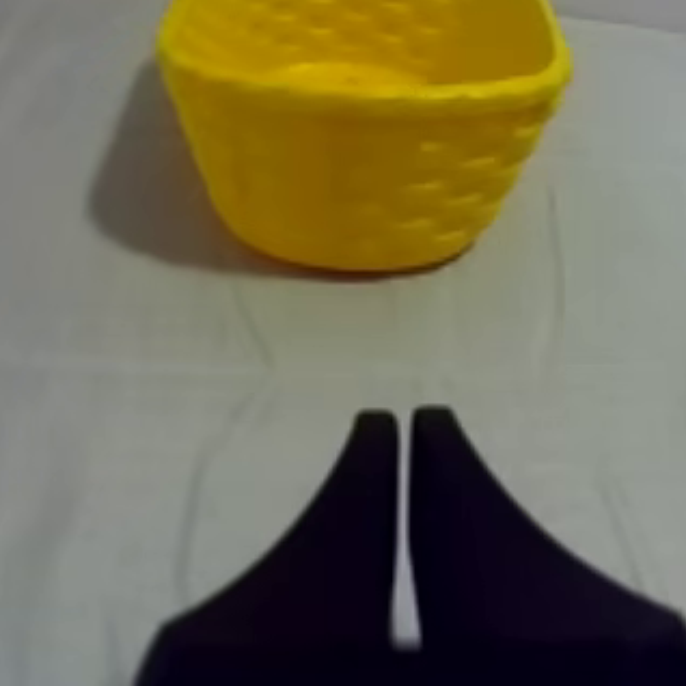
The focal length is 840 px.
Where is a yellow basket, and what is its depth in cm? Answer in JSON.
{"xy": [365, 59], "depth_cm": 55.1}
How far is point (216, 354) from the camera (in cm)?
37.4
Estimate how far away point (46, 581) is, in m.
0.278
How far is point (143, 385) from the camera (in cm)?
35.6
